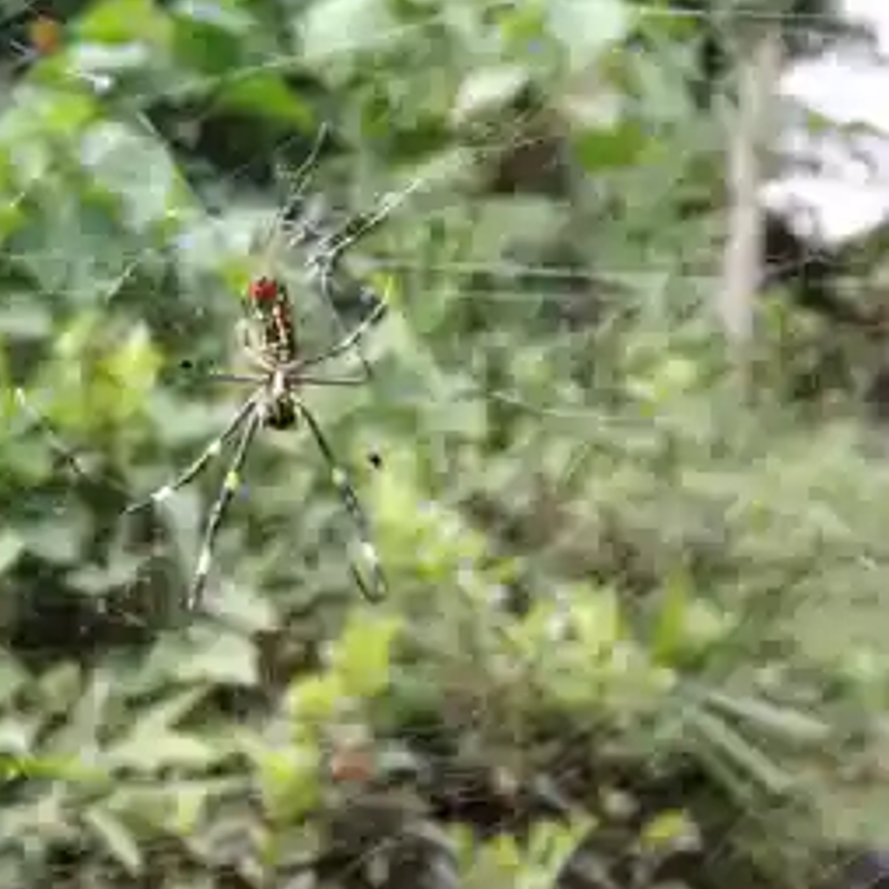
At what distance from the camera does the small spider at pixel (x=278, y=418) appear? 36.3 cm.
